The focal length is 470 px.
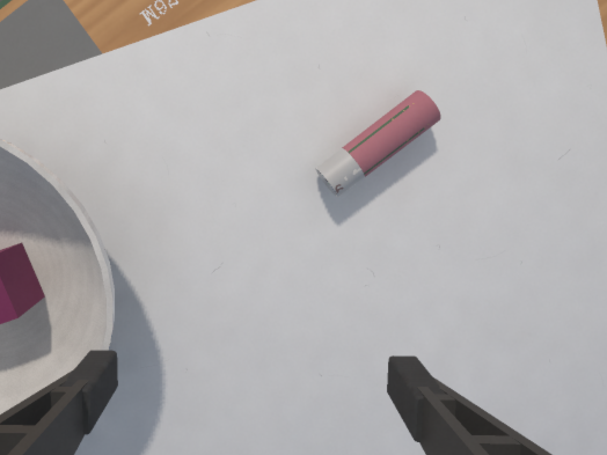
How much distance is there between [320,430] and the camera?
307 millimetres

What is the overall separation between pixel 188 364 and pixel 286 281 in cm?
8.0

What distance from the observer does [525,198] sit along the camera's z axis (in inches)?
11.72

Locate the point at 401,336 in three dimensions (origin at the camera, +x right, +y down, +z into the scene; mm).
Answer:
(59, 67, 303)

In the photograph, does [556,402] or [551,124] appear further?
[556,402]

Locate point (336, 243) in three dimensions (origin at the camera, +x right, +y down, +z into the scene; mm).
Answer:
(19, 10, 287)

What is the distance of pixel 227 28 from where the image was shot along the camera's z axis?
25.6 cm

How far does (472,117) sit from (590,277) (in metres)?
0.12

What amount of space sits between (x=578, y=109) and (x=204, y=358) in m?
0.27

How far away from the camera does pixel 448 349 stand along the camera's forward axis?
0.31 m

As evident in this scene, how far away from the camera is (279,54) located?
0.26 meters

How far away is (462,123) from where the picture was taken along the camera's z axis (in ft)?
0.93

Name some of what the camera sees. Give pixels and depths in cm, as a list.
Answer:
- battery (379, 142): 25.8 cm

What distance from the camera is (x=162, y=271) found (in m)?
0.28

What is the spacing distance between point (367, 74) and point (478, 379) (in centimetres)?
20.1

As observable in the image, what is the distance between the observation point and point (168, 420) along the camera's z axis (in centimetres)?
29.2
